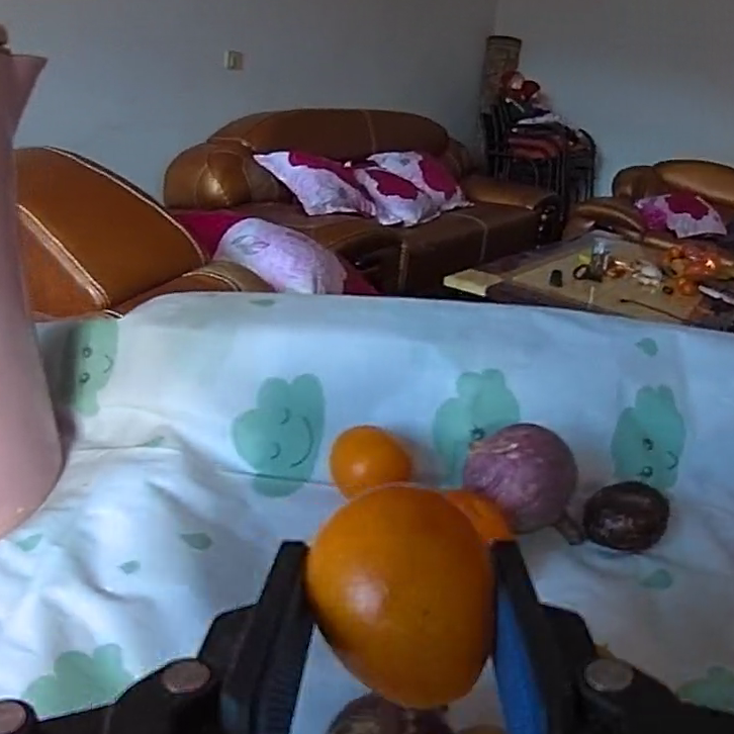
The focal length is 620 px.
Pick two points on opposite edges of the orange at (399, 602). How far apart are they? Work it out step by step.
Physical size ≈ 3.3 cm
Opposite edges: (332, 648), (487, 543)
Size in the image = √((487 − 332)² + (648 − 543)²) = 187 px
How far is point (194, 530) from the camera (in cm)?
23.9
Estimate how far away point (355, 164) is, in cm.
273.5
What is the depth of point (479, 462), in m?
0.248
